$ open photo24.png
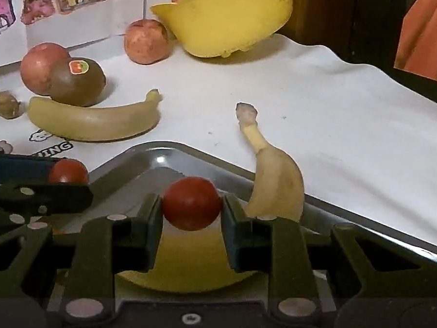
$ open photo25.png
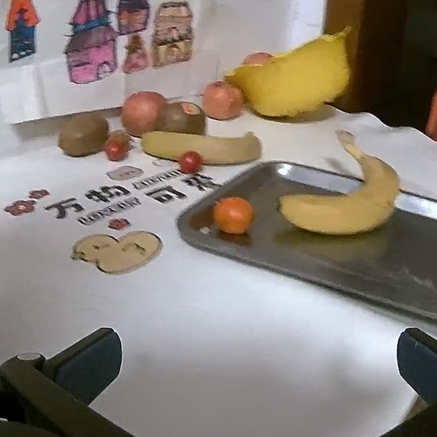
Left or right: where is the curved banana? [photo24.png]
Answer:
left
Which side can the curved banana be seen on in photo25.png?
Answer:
right
